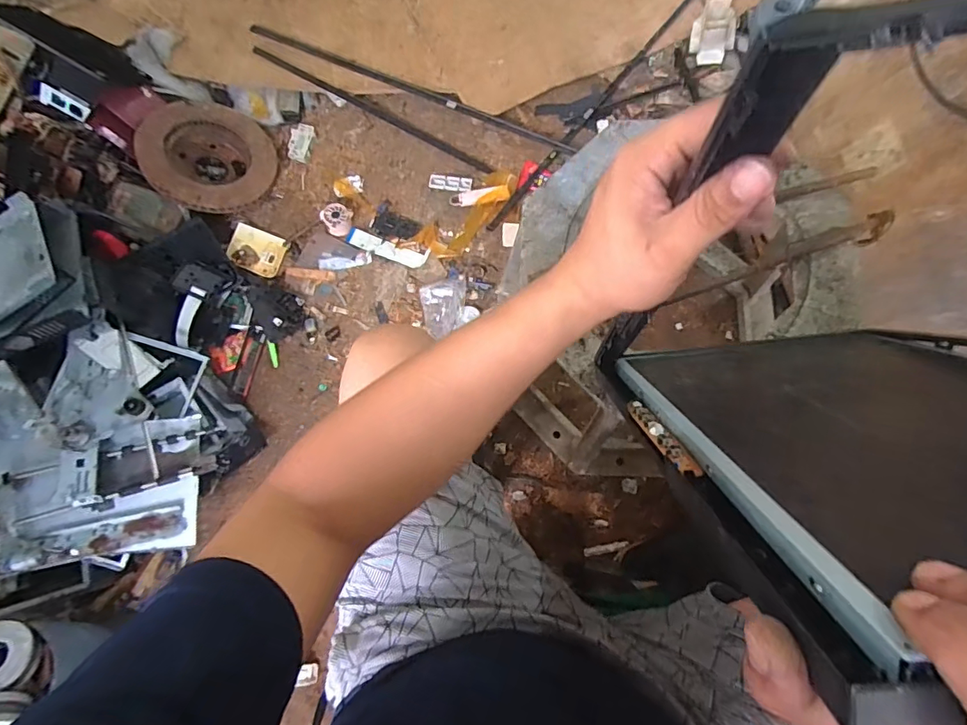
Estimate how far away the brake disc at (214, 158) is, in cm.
101.6
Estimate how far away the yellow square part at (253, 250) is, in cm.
101.5
